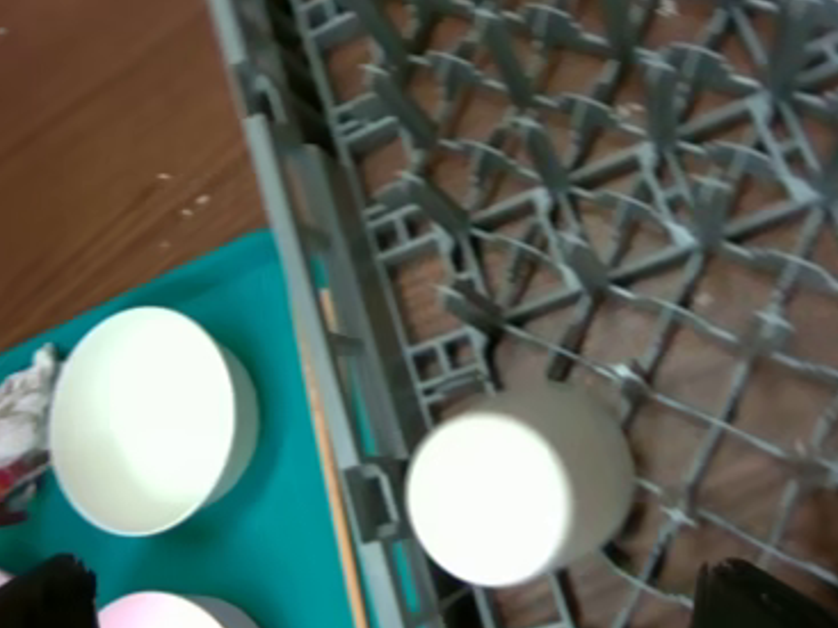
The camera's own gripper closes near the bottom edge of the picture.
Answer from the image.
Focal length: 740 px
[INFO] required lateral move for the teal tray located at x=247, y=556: left
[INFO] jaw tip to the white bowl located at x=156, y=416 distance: 0.36 m
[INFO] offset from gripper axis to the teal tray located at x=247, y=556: left by 0.08 m, then down by 0.21 m
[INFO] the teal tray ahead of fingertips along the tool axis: 0.25 m
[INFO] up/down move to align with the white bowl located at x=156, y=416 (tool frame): down by 0.16 m
